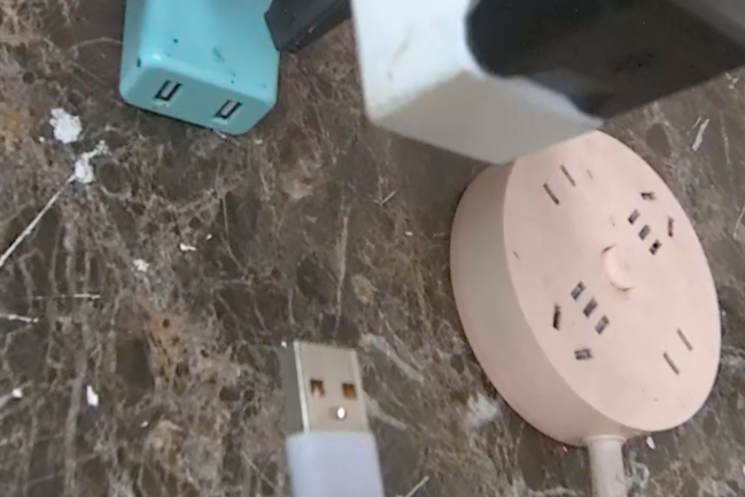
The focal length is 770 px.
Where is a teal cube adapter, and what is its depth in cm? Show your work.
Pixel: (202, 61)
Endpoints: (126, 7), (277, 51)
Apparent size = sqrt((277 - 126)^2 + (51 - 7)^2) = 157 px
Real size ≈ 4.2 cm
Distance from the camera = focal length * real size / apparent size = 770 * 4.2 / 157 = 20.6 cm
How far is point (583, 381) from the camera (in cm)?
23.3
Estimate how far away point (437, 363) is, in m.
0.24
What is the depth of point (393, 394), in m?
0.23
